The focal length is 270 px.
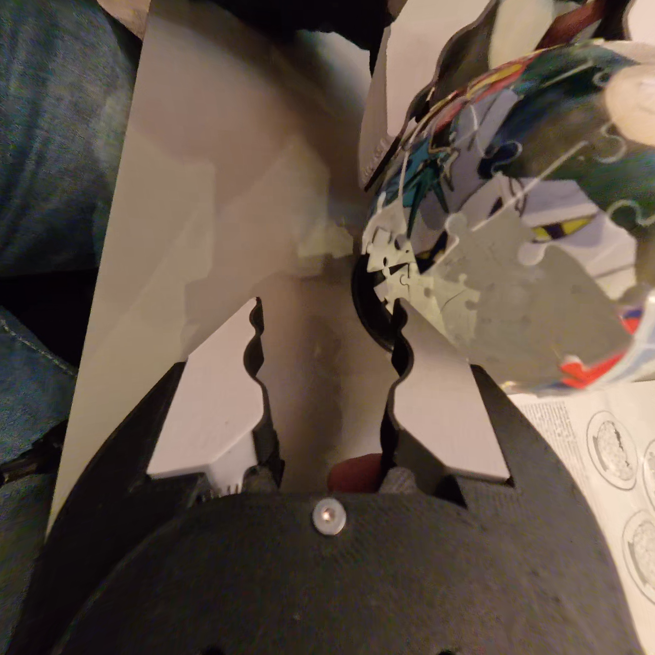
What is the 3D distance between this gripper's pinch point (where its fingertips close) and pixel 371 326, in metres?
0.033

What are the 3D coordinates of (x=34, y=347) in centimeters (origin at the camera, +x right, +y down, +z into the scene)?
(-21.8, 1.5, 20.5)

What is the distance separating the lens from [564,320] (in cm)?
7.0

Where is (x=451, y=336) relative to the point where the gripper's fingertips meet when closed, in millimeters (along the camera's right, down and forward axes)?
(44, 18, -55)

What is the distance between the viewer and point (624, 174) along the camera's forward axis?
0.058 m

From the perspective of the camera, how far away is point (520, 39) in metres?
0.128

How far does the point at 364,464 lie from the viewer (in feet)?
0.479

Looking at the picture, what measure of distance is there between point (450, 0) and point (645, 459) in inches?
12.09

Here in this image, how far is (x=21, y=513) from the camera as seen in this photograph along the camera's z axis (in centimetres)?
15.3

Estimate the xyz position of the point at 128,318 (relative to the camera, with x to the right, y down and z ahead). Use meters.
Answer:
(-0.097, -0.005, 0.135)

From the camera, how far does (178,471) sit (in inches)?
2.37

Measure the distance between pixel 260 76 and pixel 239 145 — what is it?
0.234 feet

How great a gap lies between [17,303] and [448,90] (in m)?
0.358

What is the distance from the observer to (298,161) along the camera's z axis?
0.636 ft

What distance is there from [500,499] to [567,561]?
0.012 metres

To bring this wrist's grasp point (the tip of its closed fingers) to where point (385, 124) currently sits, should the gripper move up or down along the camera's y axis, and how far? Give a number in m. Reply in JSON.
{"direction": "up", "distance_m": 0.065}

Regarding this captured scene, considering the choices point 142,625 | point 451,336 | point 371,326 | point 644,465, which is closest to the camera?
point 142,625

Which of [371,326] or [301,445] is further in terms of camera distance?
[371,326]

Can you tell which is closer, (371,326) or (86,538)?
(86,538)

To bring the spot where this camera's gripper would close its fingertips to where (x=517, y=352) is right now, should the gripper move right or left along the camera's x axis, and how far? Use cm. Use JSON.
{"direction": "right", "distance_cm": 5.6}

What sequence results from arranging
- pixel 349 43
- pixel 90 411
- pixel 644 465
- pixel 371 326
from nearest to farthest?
pixel 90 411 → pixel 371 326 → pixel 644 465 → pixel 349 43

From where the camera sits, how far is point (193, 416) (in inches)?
2.84

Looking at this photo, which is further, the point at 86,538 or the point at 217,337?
the point at 217,337

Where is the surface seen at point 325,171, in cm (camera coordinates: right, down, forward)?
(-0.2, -11.3, 19.8)

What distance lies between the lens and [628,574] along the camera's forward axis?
0.170 m

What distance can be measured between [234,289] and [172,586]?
0.131 meters

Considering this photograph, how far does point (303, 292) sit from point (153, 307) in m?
0.079
